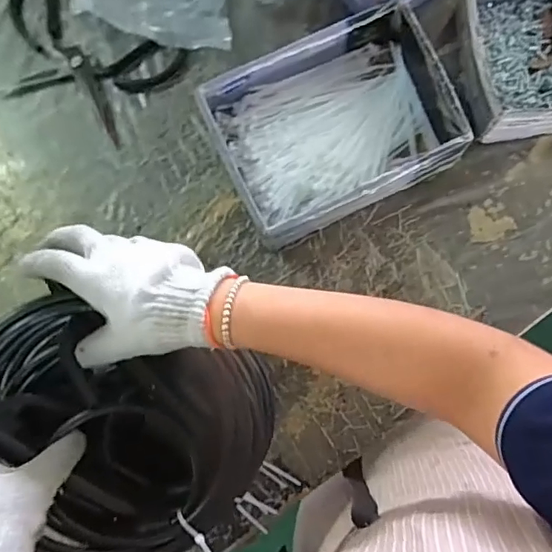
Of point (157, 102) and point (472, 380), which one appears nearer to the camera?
point (472, 380)

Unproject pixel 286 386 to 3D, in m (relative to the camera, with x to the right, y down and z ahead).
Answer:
(0.013, 0.131, 0.604)

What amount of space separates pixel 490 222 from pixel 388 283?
0.479 feet

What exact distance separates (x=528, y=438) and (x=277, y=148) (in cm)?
44.2

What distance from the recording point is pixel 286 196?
0.600 m

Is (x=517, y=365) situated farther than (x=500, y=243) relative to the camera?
No

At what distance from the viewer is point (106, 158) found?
0.644m

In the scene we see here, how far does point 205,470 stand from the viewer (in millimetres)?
446

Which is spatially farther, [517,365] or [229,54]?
[229,54]

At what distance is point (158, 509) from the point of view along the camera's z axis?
19.13 inches

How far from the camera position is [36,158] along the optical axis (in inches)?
25.71

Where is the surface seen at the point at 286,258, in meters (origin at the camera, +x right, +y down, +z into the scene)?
(0.014, -0.019, 0.623)

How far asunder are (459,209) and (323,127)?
18.9cm

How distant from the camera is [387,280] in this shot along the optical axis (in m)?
0.615

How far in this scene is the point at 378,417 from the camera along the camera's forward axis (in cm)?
58.8

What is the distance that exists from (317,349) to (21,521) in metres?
0.241

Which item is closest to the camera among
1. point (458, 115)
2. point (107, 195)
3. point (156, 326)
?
point (156, 326)

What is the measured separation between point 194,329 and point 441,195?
1.263 ft

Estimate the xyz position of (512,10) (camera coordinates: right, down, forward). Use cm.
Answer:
(28.7, -31.8, 64.7)

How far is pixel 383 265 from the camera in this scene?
618mm

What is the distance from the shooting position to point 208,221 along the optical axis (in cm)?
63.1

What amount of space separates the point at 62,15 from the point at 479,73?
1.622 feet

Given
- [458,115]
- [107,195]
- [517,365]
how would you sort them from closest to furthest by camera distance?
[517,365]
[458,115]
[107,195]
